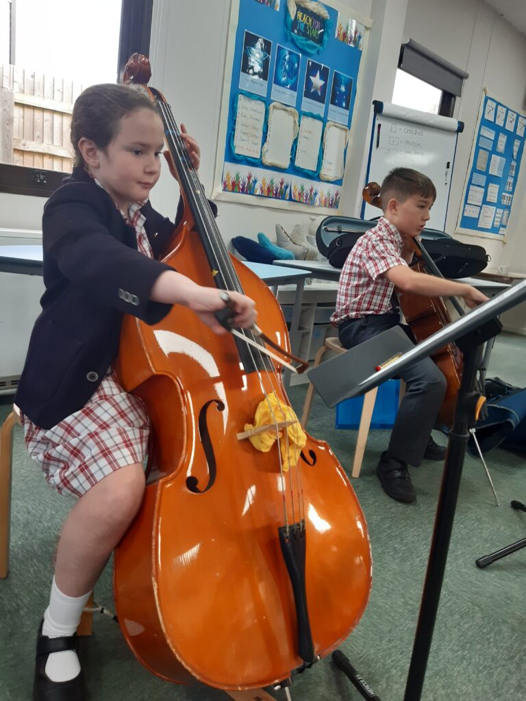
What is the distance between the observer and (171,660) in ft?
2.16

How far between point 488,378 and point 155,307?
2.56 metres

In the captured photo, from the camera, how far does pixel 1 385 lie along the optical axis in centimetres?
210

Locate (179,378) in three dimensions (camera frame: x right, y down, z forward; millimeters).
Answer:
(-132, 45, 827)

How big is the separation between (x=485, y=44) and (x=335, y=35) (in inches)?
77.2

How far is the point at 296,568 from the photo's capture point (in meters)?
0.73

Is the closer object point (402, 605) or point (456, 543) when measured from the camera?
point (402, 605)

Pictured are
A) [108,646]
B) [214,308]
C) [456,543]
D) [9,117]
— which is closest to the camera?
[214,308]

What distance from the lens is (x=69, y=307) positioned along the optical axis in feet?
2.81

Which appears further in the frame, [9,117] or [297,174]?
[297,174]

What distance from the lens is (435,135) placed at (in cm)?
394

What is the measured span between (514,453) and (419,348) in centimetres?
201

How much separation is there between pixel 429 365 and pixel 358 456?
1.34 ft

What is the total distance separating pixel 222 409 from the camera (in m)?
0.83

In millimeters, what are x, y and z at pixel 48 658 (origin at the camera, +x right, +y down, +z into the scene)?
(-352, 507, 855)

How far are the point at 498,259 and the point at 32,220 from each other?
15.7ft

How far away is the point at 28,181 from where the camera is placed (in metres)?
2.22

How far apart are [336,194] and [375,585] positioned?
9.31 feet

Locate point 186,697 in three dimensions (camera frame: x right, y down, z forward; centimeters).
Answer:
(-13, 61, 91)

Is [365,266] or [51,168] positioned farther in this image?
[51,168]

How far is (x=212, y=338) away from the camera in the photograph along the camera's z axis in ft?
2.92

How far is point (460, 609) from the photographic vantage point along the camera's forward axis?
125cm

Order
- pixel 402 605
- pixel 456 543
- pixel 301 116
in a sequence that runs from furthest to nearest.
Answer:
pixel 301 116 → pixel 456 543 → pixel 402 605
